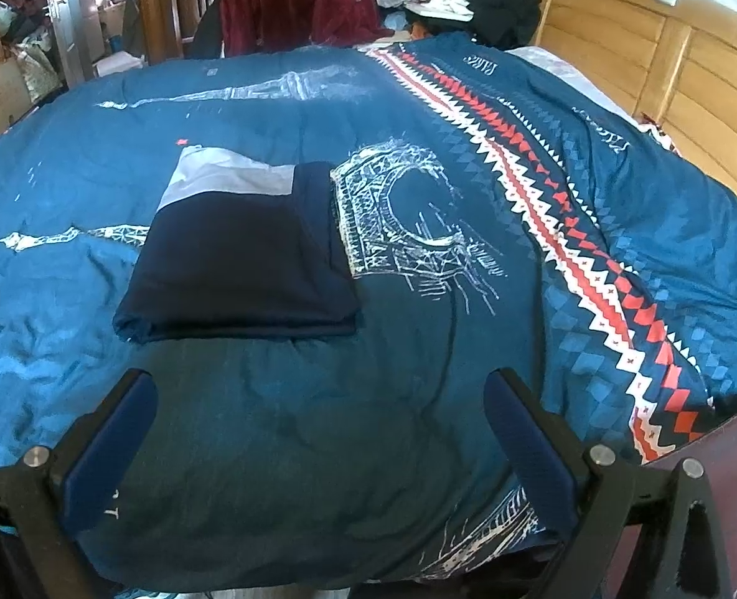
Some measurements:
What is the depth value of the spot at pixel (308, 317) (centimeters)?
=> Approximately 38.3 cm.
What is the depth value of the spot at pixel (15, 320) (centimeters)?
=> Approximately 33.0 cm.
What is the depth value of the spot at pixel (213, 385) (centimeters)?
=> Approximately 33.4 cm.
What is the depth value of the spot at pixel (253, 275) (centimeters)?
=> Approximately 40.3 cm.
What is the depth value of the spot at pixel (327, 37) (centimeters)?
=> Approximately 125.1 cm.
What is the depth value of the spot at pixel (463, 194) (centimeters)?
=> Approximately 55.1 cm.
